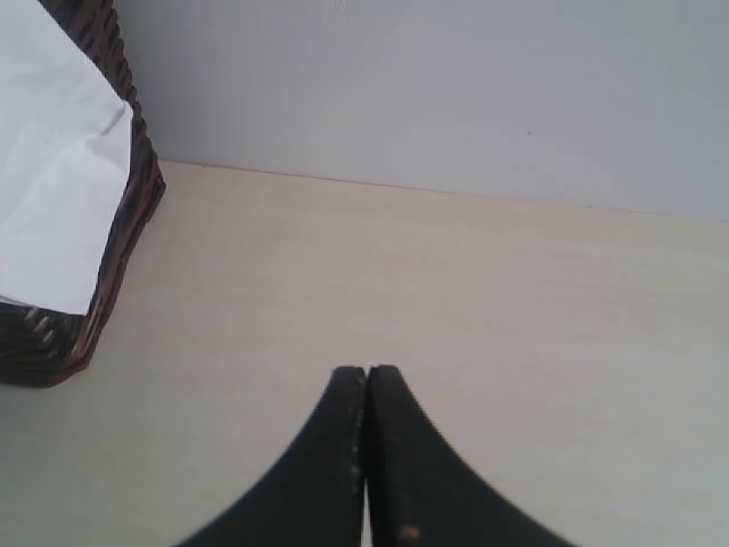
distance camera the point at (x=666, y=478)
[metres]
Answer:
About 0.392 m.
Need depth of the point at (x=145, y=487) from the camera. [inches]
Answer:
About 14.1 in from the camera.
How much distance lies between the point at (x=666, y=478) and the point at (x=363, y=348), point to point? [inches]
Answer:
I get 9.0 in.
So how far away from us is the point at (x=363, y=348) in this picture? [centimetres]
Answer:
I'd say 43.9 cm.
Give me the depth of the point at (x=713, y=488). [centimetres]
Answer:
I'd estimate 39.0 cm.
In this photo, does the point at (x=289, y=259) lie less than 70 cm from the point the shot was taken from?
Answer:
yes
